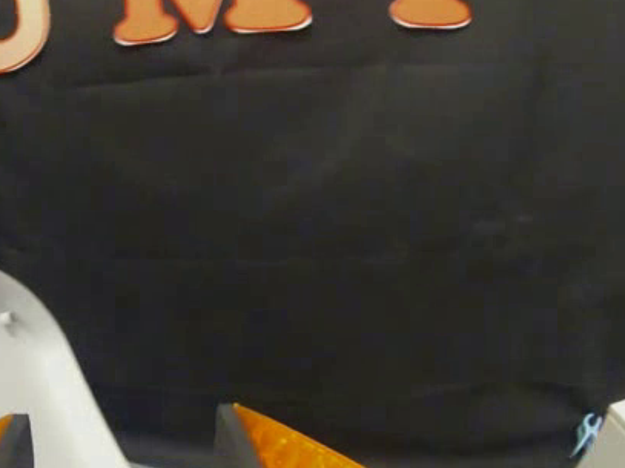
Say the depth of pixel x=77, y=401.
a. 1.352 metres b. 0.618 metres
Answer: b.
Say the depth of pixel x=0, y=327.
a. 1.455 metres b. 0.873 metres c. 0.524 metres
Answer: c.
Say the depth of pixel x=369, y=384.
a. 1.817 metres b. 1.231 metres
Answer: b.
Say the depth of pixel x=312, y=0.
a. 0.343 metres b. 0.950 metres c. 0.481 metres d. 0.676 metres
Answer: b.
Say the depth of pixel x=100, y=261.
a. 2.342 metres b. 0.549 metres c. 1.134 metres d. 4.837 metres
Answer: c.
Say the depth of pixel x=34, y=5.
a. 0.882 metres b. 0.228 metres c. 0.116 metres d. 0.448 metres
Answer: a.
